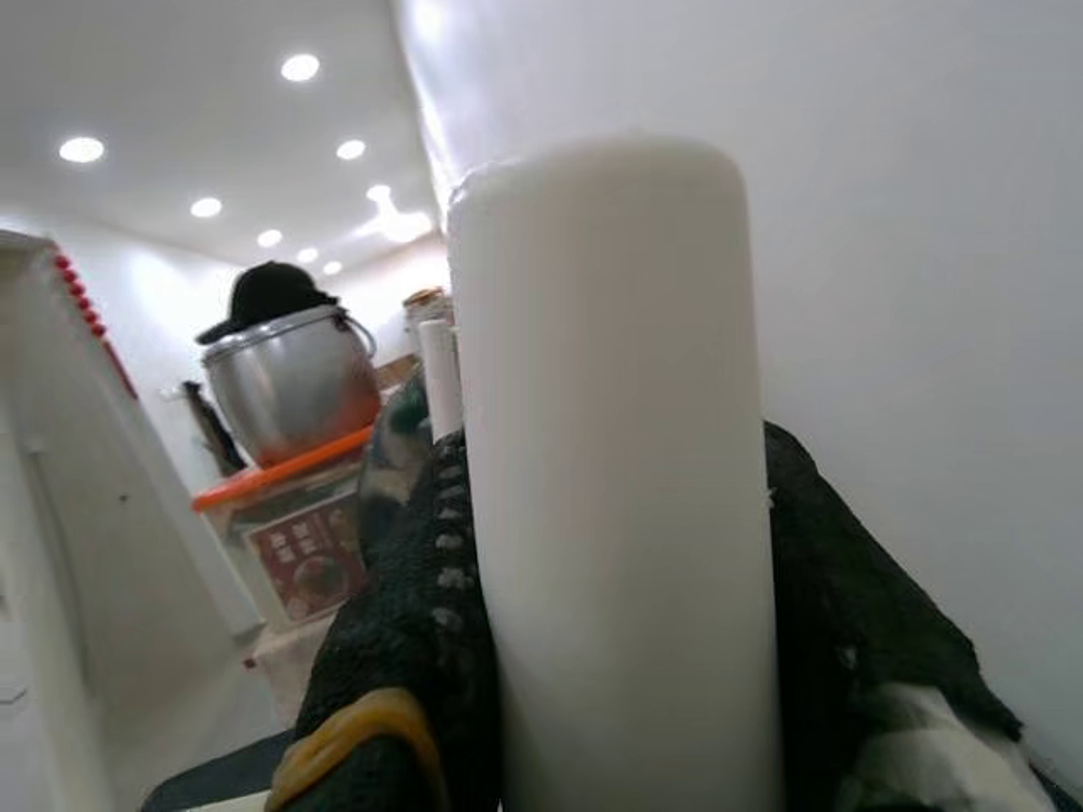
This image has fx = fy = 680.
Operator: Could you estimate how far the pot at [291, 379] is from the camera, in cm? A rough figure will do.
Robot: Somewhere near 114 centimeters.
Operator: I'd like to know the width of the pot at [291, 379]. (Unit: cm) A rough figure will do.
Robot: 27 centimeters or so.
